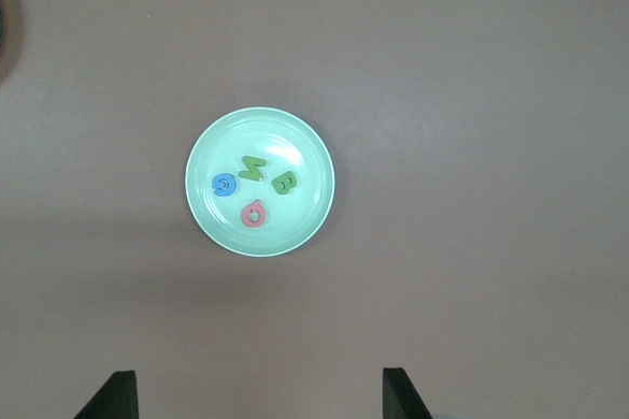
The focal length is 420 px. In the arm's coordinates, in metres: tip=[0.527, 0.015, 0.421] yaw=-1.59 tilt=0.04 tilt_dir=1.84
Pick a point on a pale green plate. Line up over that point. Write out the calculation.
Pale green plate: at (259, 177)
Where the gripper would land: (289, 229)
Offset right in the image ≈ -0.039 m
Offset up in the image ≈ 0.072 m
Image right, in the arm's axes = (cos(yaw), sin(yaw)) = (cos(-1.59), sin(-1.59)) = (-0.019, -1.000)
Image up, in the arm's axes = (-sin(yaw), cos(yaw)) = (1.000, -0.019)
Move = offset right × image right + offset up × image up = -0.039 × (-0.019, -1.000) + 0.072 × (1.000, -0.019) = (0.073, 0.038) m
Target = tip + move = (0.527, 0.015) + (0.073, 0.038) = (0.600, 0.053) m
Distance to move = √(0.073² + 0.038²) = 0.082 m
Lined up before the move (within 0.02 m)? 0.082 ≥ 0.02, so no
